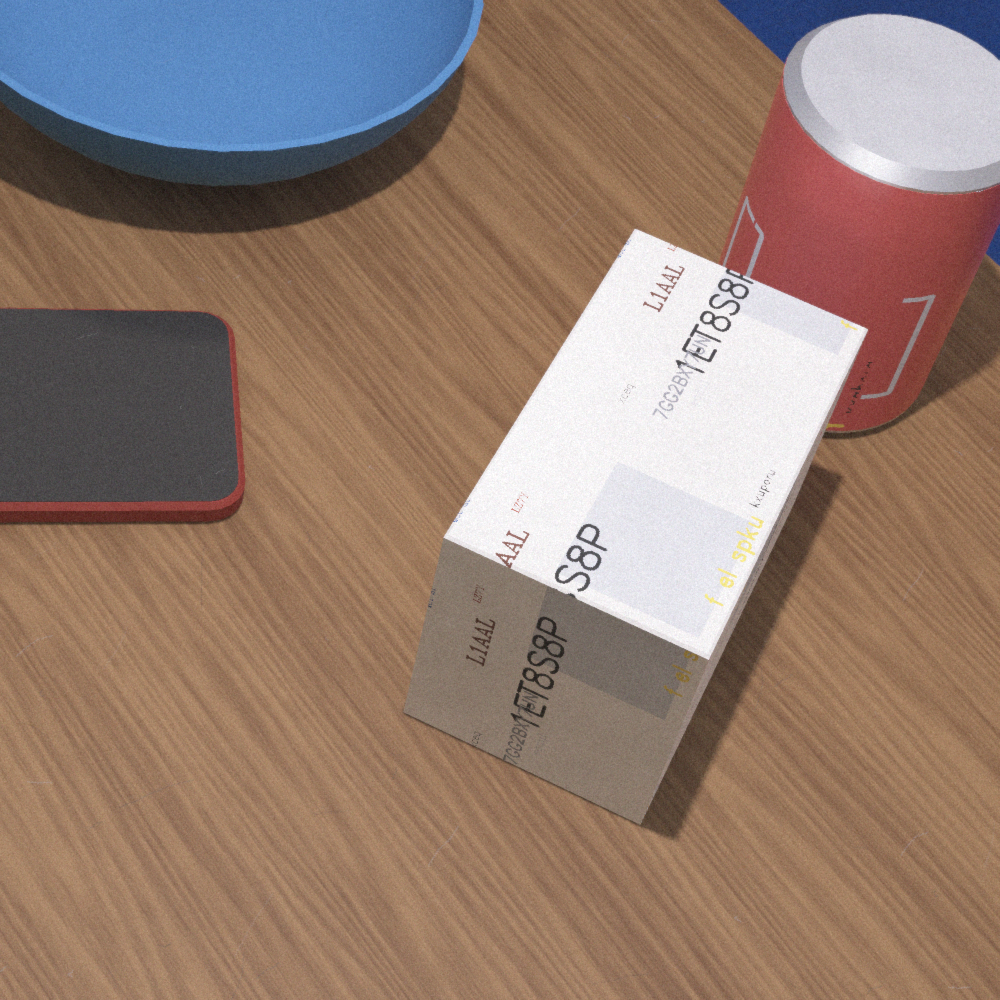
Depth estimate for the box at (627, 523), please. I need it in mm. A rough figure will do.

In this image, the depth of the box at (627, 523) is roughly 534 mm.

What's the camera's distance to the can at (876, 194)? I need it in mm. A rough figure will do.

The camera is separated from the can at (876, 194) by 593 mm.

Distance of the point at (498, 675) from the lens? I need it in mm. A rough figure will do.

The point at (498, 675) is at a depth of 552 mm.

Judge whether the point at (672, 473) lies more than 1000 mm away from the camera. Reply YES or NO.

NO.

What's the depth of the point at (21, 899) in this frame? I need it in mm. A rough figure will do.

The distance between the lens and the point at (21, 899) is 531 mm.

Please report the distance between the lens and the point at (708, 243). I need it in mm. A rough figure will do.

The camera sees the point at (708, 243) at a depth of 718 mm.

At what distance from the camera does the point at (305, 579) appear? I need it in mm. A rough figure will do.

The scene depth at the point at (305, 579) is 606 mm.

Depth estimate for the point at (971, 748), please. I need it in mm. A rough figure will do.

The range from the camera to the point at (971, 748) is 606 mm.

